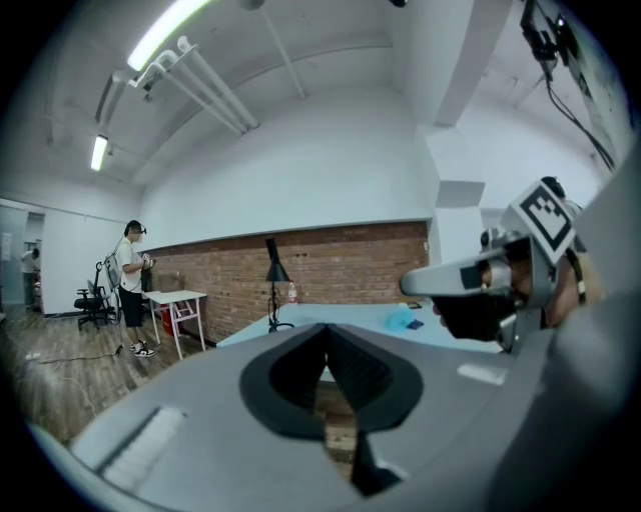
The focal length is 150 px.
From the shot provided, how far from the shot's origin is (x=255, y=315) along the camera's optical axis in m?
1.453

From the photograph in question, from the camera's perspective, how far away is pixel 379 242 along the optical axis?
120.7 cm

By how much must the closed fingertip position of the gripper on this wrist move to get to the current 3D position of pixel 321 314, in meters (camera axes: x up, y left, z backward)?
(-0.384, 0.009, -0.924)

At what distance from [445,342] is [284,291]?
125.4 centimetres

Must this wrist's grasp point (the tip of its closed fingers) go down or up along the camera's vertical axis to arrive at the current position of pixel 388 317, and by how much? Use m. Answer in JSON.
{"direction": "down", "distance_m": 0.314}

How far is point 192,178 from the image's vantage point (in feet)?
5.401

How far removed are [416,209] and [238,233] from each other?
1587mm

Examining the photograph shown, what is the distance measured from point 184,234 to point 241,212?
1.070 meters

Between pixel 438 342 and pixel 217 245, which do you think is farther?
pixel 217 245

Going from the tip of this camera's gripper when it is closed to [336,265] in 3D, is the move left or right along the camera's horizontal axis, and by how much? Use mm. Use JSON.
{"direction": "right", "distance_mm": 119}

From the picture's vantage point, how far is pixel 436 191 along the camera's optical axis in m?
0.870

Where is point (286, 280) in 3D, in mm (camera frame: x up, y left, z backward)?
(-141, 178, -769)

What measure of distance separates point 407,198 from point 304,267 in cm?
103.0

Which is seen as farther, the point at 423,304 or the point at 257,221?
the point at 257,221

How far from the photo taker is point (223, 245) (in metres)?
1.573

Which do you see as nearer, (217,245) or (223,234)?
(223,234)

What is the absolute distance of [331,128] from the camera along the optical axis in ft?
3.965

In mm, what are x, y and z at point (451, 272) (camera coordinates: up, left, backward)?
(-16, -112, -106)

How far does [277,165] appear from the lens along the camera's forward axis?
1312 mm

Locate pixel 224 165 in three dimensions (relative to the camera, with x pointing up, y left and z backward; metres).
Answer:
(1.064, 1.159, -1.489)

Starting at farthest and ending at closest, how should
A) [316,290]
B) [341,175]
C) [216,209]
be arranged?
[216,209] > [316,290] > [341,175]

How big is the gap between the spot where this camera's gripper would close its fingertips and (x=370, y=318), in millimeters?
908

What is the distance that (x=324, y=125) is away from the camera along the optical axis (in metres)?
1.226

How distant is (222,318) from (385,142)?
2.538m

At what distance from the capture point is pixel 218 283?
158.3 cm

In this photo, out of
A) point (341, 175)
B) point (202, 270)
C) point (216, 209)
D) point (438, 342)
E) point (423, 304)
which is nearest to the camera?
point (438, 342)

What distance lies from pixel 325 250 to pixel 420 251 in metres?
0.809
